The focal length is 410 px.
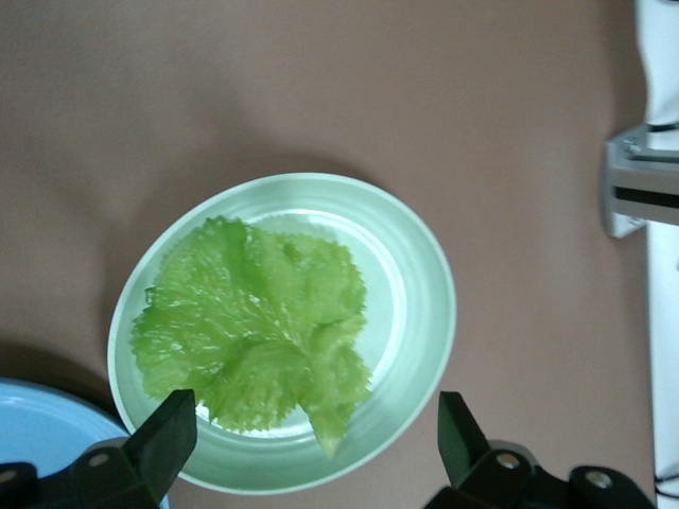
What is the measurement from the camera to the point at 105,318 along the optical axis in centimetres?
21.3

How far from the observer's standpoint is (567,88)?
0.901ft

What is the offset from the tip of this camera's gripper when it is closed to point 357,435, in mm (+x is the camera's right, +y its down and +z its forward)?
(20, 56, 110)

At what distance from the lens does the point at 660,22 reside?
0.940ft

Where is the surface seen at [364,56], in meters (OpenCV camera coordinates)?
(0.012, -0.110, 0.222)

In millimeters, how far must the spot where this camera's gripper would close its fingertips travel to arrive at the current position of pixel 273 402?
81

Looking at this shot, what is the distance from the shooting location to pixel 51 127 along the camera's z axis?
0.601 ft

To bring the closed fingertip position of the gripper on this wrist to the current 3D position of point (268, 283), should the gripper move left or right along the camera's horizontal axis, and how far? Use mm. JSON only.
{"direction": "left", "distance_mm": 30}

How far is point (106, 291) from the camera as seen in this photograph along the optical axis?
8.26 inches

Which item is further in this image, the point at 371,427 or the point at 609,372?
the point at 609,372

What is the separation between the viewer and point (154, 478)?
118 mm

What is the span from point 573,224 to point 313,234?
208 mm

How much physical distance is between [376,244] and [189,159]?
0.113 meters

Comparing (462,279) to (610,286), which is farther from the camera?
(610,286)

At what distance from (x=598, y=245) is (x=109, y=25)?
0.354 meters

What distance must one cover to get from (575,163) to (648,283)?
0.495 ft

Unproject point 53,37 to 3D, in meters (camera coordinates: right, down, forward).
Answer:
(-0.124, -0.095, 0.175)

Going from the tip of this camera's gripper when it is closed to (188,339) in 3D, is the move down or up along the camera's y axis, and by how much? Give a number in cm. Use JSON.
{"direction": "up", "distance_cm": 2.0}

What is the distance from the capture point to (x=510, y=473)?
0.325 feet

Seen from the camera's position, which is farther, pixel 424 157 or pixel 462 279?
pixel 462 279

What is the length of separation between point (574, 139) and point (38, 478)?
0.335 m

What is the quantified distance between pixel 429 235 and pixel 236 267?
0.357ft

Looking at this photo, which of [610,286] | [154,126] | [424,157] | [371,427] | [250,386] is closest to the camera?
[154,126]

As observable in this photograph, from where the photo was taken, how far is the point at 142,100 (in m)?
0.192

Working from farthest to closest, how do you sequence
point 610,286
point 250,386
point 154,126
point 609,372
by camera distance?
point 609,372 > point 610,286 > point 250,386 > point 154,126

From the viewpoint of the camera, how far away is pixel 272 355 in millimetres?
232

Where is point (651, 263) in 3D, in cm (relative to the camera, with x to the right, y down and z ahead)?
(26.8, 0.4, 35.3)
